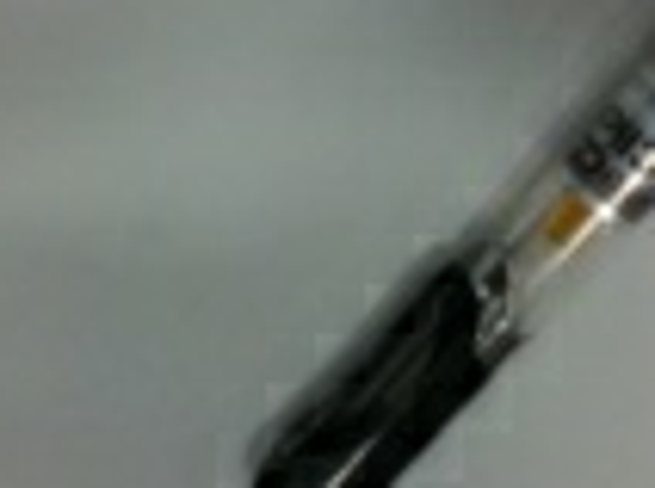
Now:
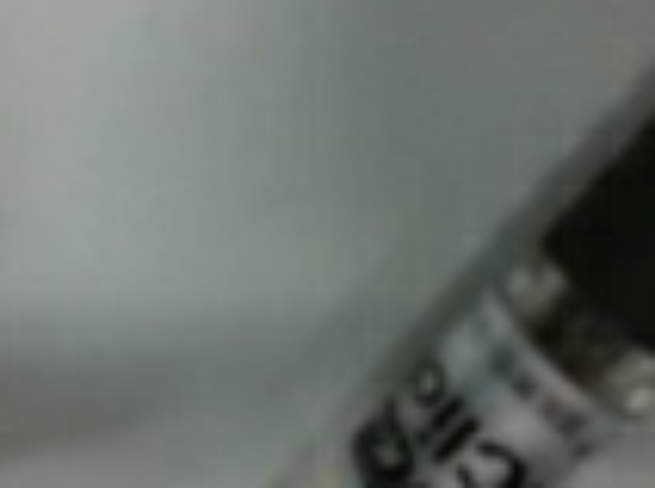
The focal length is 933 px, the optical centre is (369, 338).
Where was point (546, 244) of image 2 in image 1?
out of view
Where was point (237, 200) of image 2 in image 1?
[497, 32]
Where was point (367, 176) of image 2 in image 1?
[570, 13]
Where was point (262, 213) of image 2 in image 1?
[510, 39]
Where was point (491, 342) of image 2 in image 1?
[649, 89]
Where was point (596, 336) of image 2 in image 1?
out of view
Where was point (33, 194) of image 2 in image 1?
[385, 35]
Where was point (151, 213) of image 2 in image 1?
[448, 42]
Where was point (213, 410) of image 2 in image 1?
[471, 163]
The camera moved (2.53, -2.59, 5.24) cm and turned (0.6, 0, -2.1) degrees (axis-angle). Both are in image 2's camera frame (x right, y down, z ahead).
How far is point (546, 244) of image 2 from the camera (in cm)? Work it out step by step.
Match in image 1: out of view, so can't triangulate
Depth by eye: about 5.3 cm
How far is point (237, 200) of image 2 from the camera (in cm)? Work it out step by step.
Match in image 1: (497, 32)
Lens distortion: small
With the camera's turn undone = (497, 32) rotated by (-0.6, 0, 2.1) degrees = (507, 48)
Disparity in x = 507 - 237 = 270 px
Pixels from centre = 507 - 369 = 138 px
Depth = (focal length * move right - pixels from centre * move ahead) / disparity = (933 * 2.53 - 138 * 5.24) / 270 = (2360.49 - 723.12) / 270 = 1637.37 / 270 = 6.1 cm
